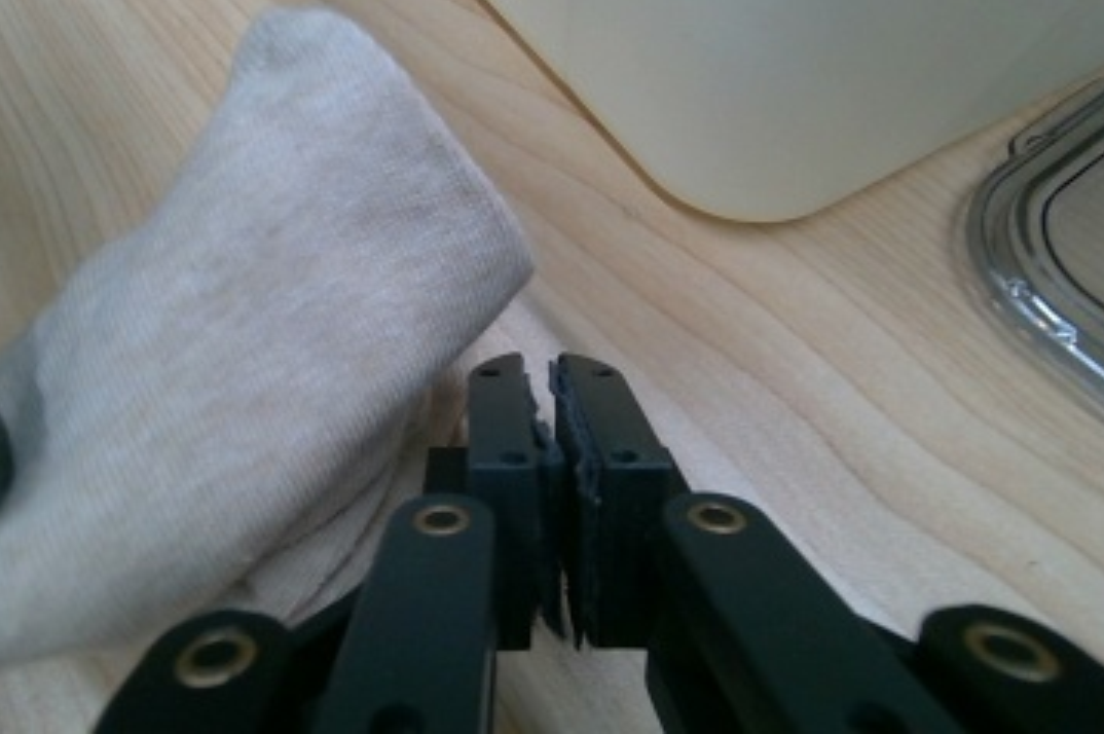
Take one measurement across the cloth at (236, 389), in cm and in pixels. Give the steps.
Real size ≈ 7.9 cm
Endpoints: (21, 662), (442, 130)
Size in pixels = sqrt((442 - 21)^2 + (662 - 130)^2) = 678 px
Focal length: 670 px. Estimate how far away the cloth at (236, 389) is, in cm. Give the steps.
Depth = focal length * real size / size in pixels = 670 * 7.9 / 678 = 7.8 cm
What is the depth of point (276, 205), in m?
0.084
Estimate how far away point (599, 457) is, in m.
0.064
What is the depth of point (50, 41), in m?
0.160
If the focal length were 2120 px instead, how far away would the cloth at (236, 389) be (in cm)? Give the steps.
Depth = focal length * real size / size in pixels = 2120 * 7.9 / 678 = 24.7 cm
